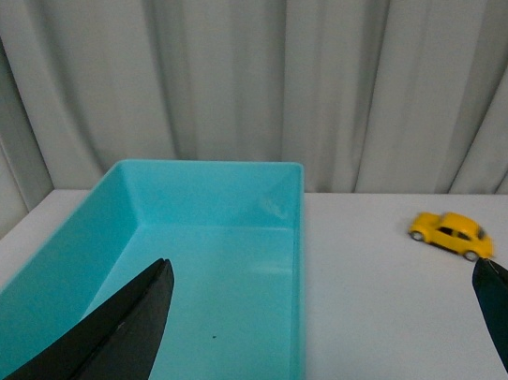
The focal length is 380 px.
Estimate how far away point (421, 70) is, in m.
0.48
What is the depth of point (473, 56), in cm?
48.2
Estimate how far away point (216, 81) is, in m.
0.50
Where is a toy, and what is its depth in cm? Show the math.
Pixel: (451, 234)
Edge pixels: (448, 250), (461, 215)
Size in pixels = √((461 − 448)² + (250 − 215)²) = 37 px
Real size ≈ 4.9 cm
Distance from the camera = focal length × real size ÷ size in pixels = 380 × 4.9 ÷ 37 = 50.3 cm
